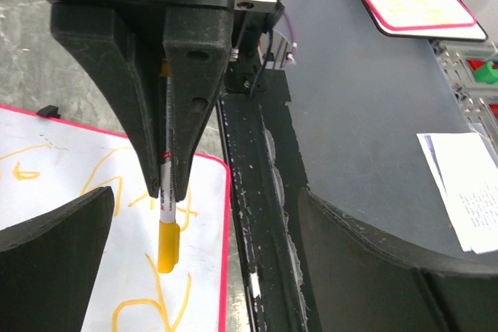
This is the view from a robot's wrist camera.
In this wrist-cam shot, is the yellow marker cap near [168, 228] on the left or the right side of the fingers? Pretty sure it's left.
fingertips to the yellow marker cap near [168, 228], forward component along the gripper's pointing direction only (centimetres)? That'd be 1.1 centimetres.
